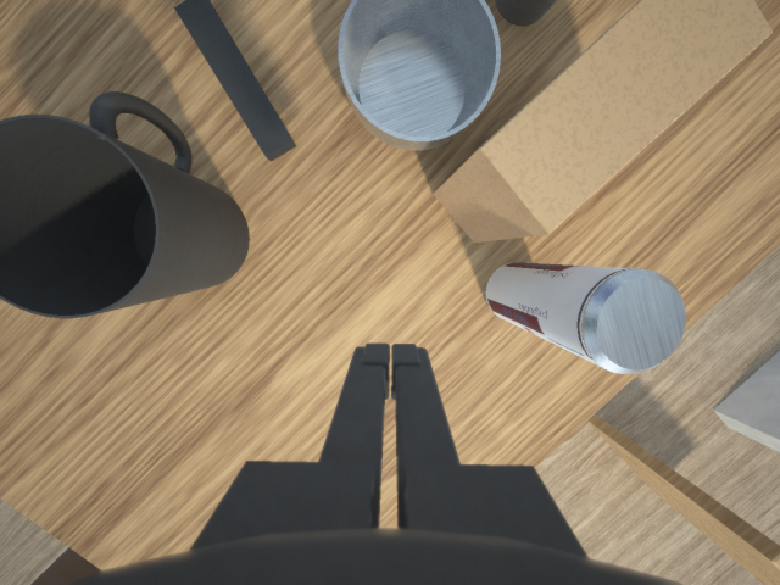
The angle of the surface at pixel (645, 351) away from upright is 90°.
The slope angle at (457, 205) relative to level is 90°.
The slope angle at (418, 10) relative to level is 73°.
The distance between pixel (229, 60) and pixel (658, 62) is 10.7 in.
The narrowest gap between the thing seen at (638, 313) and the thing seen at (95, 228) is 8.2 in.
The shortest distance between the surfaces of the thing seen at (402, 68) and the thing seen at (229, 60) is 2.1 in.
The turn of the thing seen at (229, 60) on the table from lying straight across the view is 60°.
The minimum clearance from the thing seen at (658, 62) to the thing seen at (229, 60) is 4.7 in.
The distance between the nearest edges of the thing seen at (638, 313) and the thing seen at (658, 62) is 1.2 in.
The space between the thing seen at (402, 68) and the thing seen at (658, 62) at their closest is 0.7 in.
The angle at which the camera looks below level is 82°.
